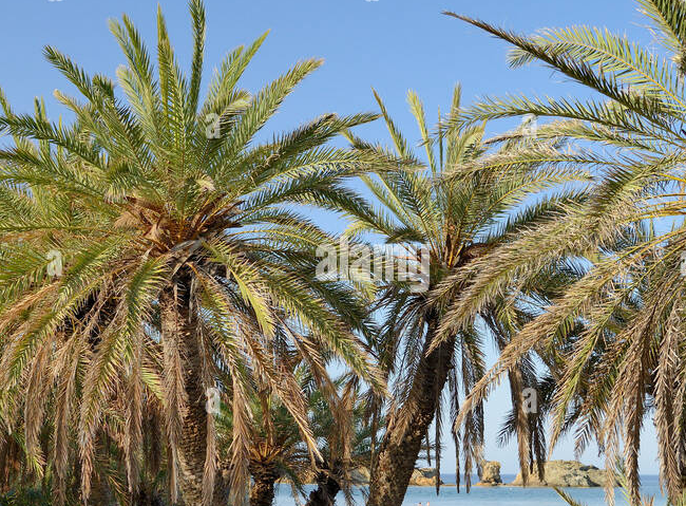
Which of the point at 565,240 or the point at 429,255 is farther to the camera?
the point at 429,255

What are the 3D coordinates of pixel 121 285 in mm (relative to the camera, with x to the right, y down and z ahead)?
(-3114, 474, 11805)

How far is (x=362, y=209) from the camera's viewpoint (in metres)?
12.9

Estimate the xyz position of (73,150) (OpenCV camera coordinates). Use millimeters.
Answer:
(-3590, -1349, 11323)

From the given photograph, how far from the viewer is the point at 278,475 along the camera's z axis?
60.7ft

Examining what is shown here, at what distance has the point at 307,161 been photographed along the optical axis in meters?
11.5

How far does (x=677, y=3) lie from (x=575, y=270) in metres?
5.72

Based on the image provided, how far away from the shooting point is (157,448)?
47.2ft

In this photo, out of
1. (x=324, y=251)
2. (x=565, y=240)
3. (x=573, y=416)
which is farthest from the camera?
(x=573, y=416)

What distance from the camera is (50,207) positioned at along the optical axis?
12641 mm

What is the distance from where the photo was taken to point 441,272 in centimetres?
1279

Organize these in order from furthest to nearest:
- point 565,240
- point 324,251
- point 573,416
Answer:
1. point 573,416
2. point 324,251
3. point 565,240

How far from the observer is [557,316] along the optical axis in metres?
9.30

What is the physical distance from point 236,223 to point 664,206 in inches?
225

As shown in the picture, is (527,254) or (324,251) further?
(324,251)

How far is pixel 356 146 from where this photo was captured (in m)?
12.2

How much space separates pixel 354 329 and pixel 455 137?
372 centimetres

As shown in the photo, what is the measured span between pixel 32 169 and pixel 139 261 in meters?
1.88

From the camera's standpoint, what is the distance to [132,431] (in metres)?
11.1

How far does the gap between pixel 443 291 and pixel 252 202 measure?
9.78 ft

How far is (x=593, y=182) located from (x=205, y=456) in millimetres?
6705

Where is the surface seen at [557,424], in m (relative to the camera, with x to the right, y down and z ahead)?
(2.55, 2.03, 9.63)

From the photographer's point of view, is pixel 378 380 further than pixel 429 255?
No
